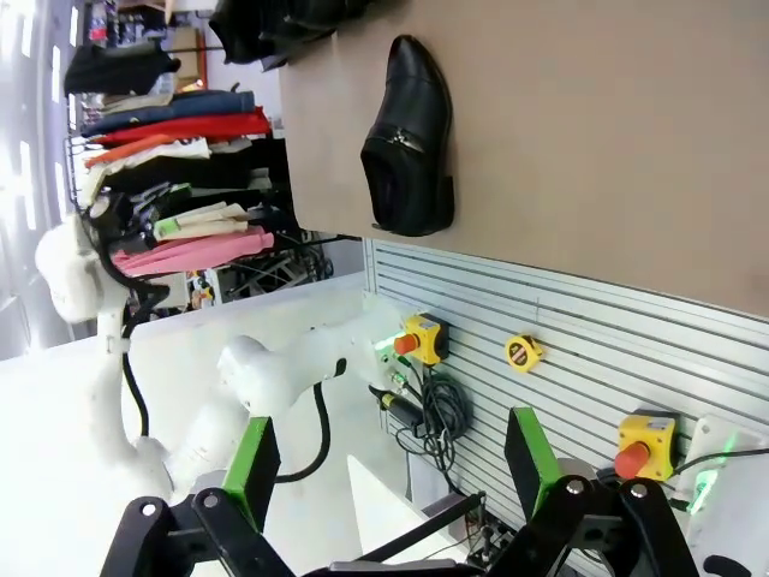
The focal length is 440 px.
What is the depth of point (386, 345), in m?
0.931
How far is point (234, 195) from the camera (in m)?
1.802
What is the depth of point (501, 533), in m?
0.830
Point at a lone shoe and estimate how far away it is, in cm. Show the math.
Location: (409, 134)
Edges: (366, 136), (448, 135)
Size in the image = sqrt((448 - 366)^2 + (136 - 135)^2) = 82 px
Actual size ≈ 10.3 cm
Depth = focal length * actual size / size in the image = 440 * 10.3 / 82 = 55.3 cm
